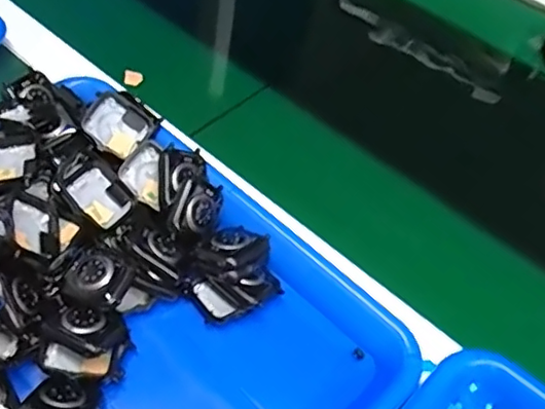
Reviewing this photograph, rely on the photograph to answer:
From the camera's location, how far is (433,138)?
100.3cm

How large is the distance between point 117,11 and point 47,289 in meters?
0.629

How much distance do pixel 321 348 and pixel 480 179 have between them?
2.317 feet

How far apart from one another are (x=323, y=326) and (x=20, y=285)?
0.612 ft

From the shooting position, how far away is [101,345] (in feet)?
1.084

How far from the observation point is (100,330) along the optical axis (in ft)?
1.099

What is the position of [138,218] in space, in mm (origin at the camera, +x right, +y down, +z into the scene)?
(-87, 9, 390)

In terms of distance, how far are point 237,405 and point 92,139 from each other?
0.196m

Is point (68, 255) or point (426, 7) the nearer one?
point (68, 255)

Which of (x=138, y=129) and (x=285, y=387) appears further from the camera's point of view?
(x=138, y=129)

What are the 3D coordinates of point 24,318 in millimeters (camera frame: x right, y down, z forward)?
(-141, 64, 329)

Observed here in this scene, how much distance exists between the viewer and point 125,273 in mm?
350

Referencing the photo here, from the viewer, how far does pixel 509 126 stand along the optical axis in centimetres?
97.2

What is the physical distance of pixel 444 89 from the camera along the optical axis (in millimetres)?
968

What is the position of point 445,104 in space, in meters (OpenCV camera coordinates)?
(0.255, -0.148, 0.976)

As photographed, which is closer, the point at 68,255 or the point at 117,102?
the point at 68,255

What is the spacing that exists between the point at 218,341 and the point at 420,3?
0.506 metres

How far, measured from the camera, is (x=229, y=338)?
0.371 meters

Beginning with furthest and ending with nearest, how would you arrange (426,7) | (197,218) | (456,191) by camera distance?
(456,191) → (426,7) → (197,218)

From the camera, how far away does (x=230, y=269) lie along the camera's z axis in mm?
371

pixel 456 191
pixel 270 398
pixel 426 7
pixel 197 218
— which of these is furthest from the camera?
pixel 456 191

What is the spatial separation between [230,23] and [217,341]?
2.356 ft

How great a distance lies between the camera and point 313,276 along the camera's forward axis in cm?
40.4
